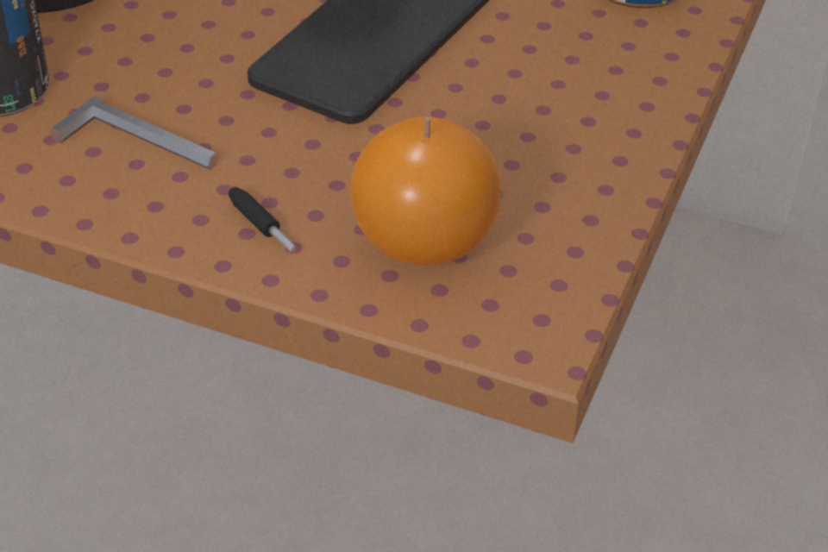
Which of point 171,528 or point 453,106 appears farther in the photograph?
point 171,528

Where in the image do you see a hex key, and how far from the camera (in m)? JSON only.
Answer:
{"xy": [133, 128], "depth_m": 0.775}

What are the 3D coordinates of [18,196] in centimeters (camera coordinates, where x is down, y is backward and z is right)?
(-3.9, -74.5, -19.3)

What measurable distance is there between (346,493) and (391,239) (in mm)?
803

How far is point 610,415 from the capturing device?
152.9 centimetres

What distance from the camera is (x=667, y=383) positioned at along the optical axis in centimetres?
156.1

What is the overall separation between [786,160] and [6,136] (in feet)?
3.54

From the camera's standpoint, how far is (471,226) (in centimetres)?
68.1

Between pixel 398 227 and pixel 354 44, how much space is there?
0.19 metres

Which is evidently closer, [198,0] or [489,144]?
[489,144]

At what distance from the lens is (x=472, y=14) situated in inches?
33.84

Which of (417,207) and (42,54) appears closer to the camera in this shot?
(417,207)

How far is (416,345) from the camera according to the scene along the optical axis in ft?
2.22

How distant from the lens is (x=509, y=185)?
757mm

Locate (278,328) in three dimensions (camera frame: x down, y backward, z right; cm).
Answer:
(2.4, -70.0, -6.2)

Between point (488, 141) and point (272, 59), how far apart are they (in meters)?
0.13

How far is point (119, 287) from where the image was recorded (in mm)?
726

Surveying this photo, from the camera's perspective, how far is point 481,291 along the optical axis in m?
0.70
